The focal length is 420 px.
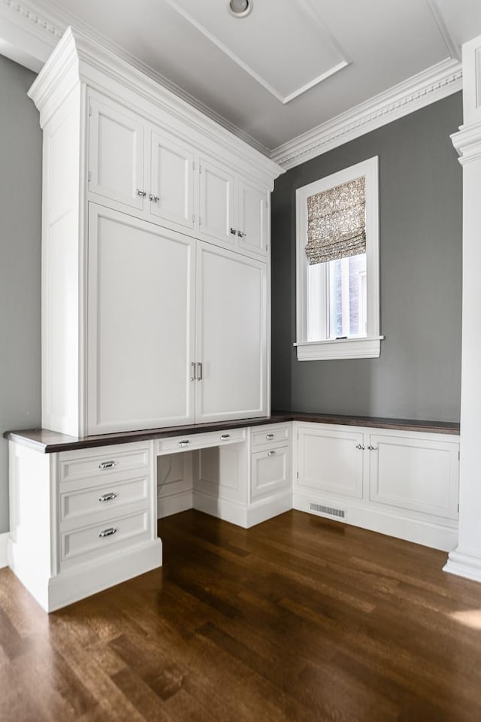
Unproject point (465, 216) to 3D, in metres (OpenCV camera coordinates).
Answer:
(1.31, -0.84, 2.42)

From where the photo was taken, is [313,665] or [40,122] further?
[40,122]

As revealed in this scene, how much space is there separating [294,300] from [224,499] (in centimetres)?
193

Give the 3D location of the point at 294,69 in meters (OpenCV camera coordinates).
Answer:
(0.40, -2.15, 3.06)

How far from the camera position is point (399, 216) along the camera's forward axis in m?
3.26

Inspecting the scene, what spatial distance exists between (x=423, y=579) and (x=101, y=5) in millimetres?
3832

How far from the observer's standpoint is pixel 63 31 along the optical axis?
2.59 meters

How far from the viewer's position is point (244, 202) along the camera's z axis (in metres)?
3.26

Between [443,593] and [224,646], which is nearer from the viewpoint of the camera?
[224,646]

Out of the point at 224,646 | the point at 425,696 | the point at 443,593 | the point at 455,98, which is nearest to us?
the point at 425,696

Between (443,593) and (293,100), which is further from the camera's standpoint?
(293,100)

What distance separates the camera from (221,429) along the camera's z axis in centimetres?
281

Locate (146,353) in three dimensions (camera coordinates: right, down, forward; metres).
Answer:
(-0.58, -0.05, 2.53)

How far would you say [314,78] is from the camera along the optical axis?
10.4ft

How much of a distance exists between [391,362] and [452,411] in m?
0.57

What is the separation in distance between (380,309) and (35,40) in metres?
2.93

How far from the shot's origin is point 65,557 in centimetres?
205

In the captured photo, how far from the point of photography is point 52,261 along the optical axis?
252 centimetres

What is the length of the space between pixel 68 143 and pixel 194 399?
1698 mm

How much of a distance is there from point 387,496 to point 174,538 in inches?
59.1

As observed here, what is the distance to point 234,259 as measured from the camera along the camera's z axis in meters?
3.14

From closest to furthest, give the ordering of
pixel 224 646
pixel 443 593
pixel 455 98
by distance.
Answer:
pixel 224 646 < pixel 443 593 < pixel 455 98

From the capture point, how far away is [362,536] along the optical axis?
9.39ft
